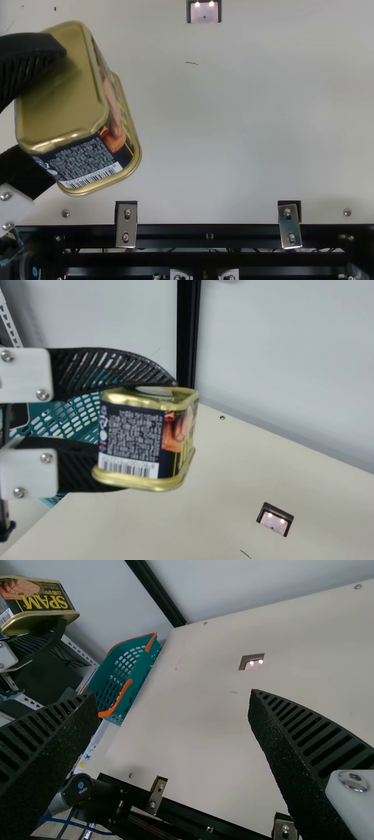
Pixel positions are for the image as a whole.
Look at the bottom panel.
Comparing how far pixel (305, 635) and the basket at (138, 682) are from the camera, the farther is the basket at (138, 682).
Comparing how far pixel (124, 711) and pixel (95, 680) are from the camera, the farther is pixel (95, 680).
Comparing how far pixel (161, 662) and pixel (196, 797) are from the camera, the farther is pixel (161, 662).
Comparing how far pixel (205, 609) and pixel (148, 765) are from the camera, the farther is pixel (205, 609).
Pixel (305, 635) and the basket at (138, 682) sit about fifty-three centimetres from each other.
